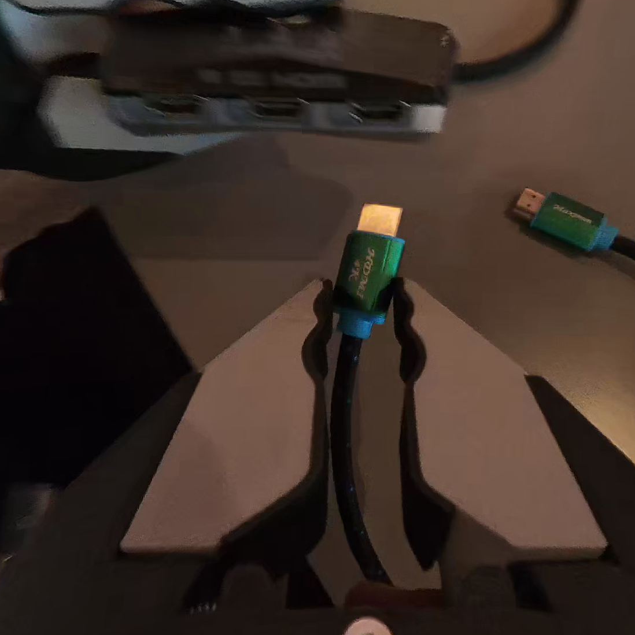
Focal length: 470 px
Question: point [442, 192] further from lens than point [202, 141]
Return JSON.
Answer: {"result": true}

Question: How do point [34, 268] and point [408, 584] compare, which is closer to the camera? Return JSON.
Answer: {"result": "point [408, 584]"}

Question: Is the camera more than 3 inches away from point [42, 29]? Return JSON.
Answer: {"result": true}

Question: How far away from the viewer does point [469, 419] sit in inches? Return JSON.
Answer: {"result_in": 3.2}

